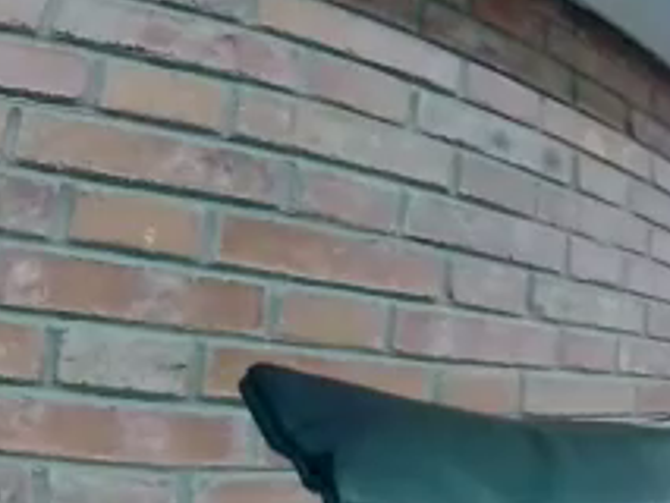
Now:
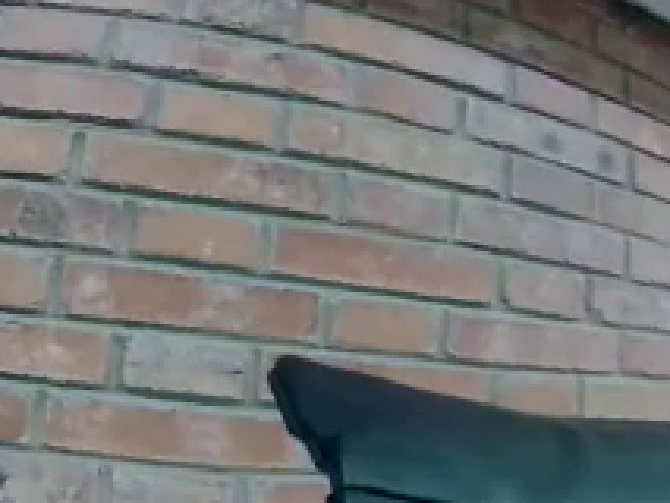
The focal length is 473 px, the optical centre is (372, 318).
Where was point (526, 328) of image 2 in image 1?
[470, 323]
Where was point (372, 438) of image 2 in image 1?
[362, 450]
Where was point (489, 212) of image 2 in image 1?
[437, 207]
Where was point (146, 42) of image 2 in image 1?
[91, 14]
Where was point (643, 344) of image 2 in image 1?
[581, 340]
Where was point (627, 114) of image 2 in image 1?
[574, 116]
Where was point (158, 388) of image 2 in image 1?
[96, 384]
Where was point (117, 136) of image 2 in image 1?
[56, 114]
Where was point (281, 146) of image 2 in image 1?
[229, 130]
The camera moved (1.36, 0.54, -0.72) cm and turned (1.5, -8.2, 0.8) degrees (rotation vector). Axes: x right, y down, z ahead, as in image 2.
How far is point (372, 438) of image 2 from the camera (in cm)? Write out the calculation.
Match in image 1: (362, 450)
Lens distortion: small
Without the rotation = (362, 450) rotated by (-1.5, 8.2, -0.8) degrees = (432, 464)
Shift in x = 432 − 372 = 60 px
Pixels from centre = 432 − 372 = 60 px
Depth = (focal length × move right − pixels from centre × move ahead) / shift = (473 × 1.36 − 60 × (-0.72)) / 60 = (643.28 − (-43.2)) / 60 = 686.48 / 60 = 11.4 cm
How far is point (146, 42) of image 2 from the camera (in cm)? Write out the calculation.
Match in image 1: (91, 14)
Lens distortion: too large to triangulate
Depth ≈ 38.4 cm
